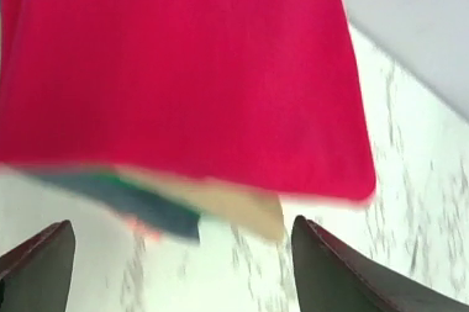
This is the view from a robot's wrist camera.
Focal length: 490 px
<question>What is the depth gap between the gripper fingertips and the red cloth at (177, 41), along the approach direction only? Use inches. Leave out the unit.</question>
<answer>5.5</answer>
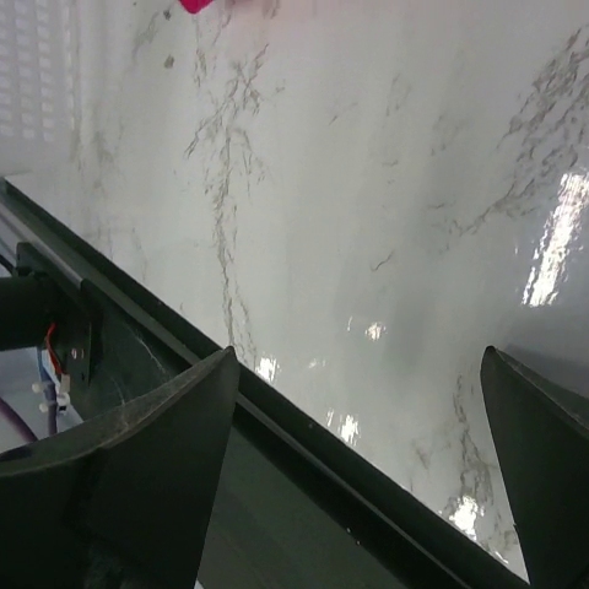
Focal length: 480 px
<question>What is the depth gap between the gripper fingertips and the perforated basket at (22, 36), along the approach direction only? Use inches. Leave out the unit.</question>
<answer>10.7</answer>
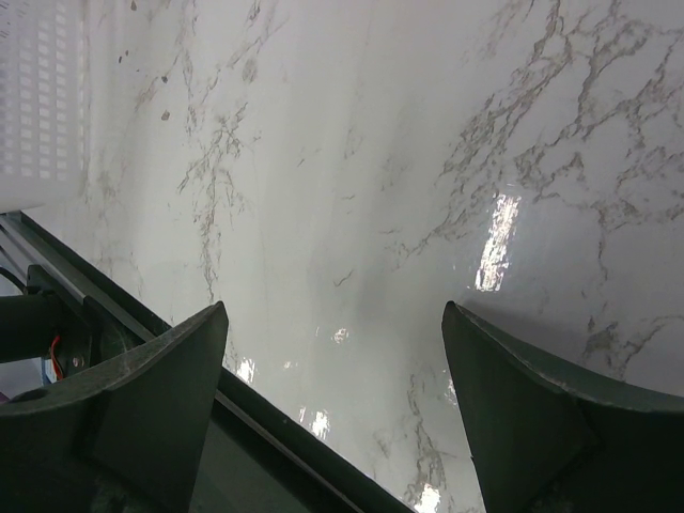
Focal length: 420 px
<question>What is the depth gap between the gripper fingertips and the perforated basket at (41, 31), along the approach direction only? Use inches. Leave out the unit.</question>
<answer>11.4</answer>
